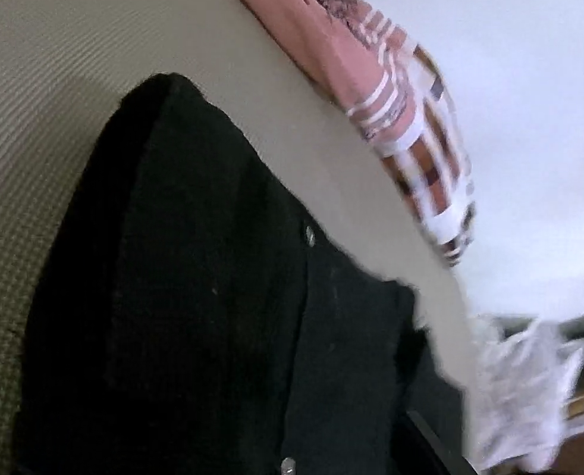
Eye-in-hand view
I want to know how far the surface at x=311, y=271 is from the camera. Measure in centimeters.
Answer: 18.4 centimeters, roughly.
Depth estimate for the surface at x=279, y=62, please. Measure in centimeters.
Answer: Somewhere near 37.8 centimeters.
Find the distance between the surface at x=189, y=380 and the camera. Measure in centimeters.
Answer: Around 9.7 centimeters.
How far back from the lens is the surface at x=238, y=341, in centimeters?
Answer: Maybe 12.1 centimeters.
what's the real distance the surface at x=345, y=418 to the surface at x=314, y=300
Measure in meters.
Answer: It's about 0.071 meters.
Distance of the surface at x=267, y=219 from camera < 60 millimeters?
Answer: no
